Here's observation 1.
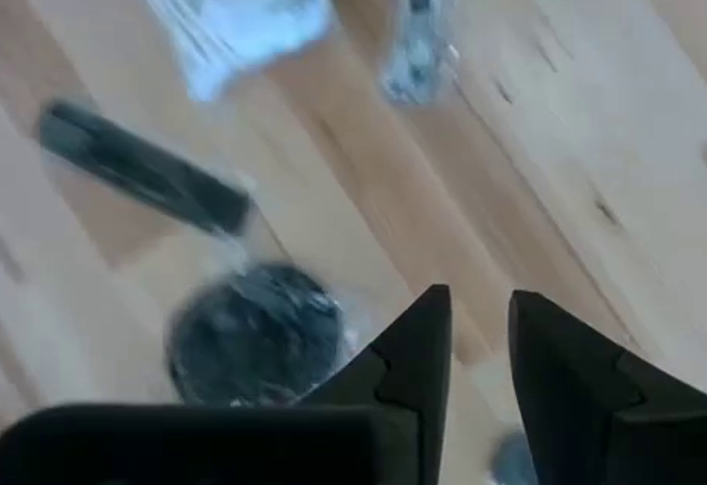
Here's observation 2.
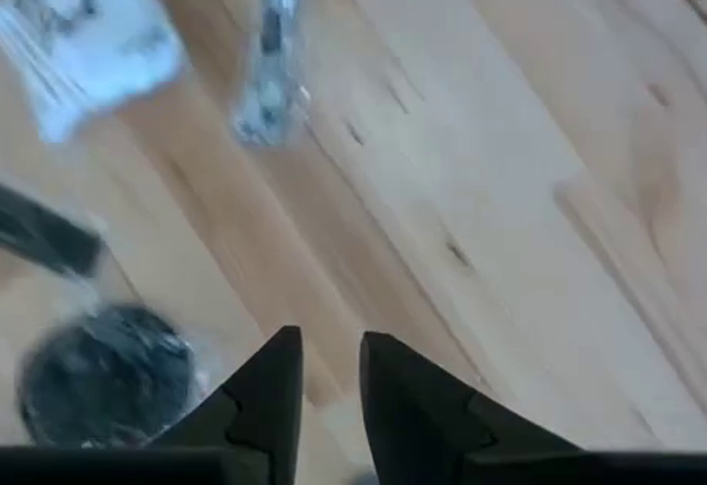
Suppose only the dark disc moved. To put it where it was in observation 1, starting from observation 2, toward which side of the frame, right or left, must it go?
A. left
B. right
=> B
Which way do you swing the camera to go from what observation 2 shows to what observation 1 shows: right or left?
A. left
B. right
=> A
